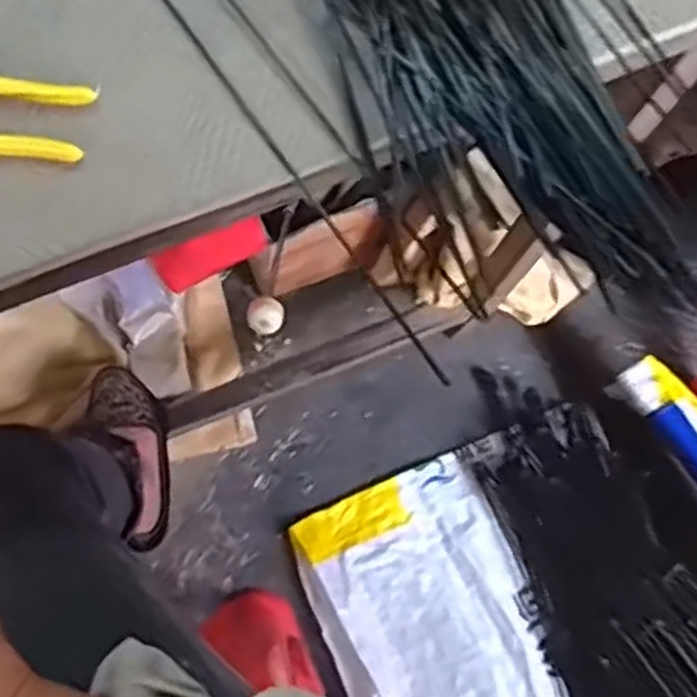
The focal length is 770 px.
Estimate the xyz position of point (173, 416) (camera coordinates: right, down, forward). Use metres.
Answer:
(-0.236, 0.090, 1.023)

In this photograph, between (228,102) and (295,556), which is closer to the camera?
(228,102)

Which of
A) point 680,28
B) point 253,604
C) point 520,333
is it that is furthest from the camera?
point 520,333

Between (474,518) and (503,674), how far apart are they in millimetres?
190

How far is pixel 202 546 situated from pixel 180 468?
0.11 metres

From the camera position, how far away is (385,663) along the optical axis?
1090 mm

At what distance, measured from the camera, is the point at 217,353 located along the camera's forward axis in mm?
1190

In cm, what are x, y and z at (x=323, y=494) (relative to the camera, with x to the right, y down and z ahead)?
(-4.3, 20.5, 114.9)

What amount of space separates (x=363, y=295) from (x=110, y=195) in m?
0.83

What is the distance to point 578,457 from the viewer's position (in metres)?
1.20

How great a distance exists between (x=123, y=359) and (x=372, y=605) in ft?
1.55

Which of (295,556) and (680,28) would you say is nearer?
(680,28)

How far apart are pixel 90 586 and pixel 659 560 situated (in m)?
0.88

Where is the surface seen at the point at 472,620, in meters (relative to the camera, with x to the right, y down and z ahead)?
(0.152, 0.352, 1.121)

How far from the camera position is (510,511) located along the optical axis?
1.20 metres

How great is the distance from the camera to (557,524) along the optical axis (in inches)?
46.92

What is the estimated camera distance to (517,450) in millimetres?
1174

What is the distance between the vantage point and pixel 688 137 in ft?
4.11

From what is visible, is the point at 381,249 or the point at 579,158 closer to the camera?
the point at 579,158

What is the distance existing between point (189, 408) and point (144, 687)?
0.72 meters

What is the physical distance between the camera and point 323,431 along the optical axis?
3.854 feet

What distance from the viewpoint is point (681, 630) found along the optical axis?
1097mm

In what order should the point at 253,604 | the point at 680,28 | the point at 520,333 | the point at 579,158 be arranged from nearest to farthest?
the point at 579,158 < the point at 680,28 < the point at 253,604 < the point at 520,333
